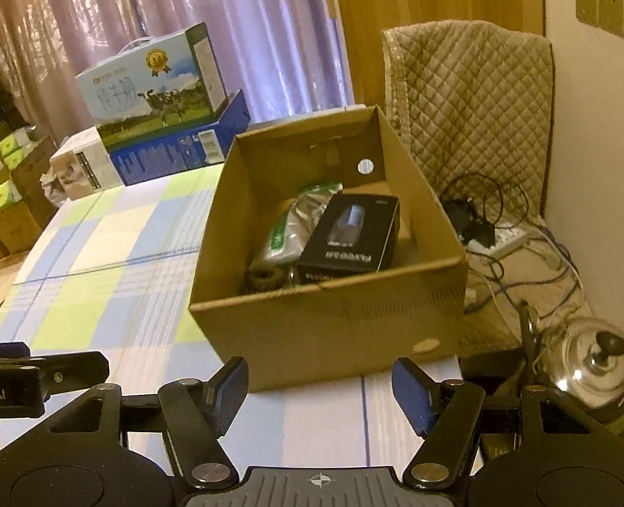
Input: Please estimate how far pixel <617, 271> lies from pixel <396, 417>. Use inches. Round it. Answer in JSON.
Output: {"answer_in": 25}
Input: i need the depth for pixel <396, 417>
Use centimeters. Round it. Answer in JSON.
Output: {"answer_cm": 30}
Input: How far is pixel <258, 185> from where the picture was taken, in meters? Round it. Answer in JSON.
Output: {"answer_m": 0.57}
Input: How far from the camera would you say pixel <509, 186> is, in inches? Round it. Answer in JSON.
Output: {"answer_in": 34}
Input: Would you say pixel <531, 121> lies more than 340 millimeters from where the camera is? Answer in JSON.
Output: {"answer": true}
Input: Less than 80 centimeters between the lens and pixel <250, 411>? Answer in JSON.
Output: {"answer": true}
